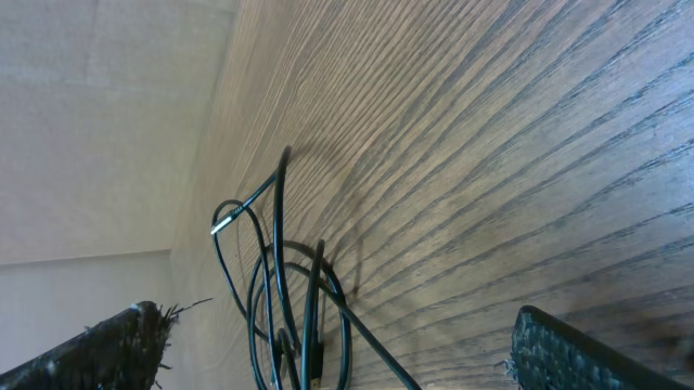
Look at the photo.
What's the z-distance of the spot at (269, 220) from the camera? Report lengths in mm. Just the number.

326

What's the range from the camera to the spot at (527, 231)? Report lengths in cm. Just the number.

11.9

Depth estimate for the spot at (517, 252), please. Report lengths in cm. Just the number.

12.2

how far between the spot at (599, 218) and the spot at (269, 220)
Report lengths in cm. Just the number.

26.7

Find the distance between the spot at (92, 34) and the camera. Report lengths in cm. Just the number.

36.2

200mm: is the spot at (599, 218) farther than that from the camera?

no

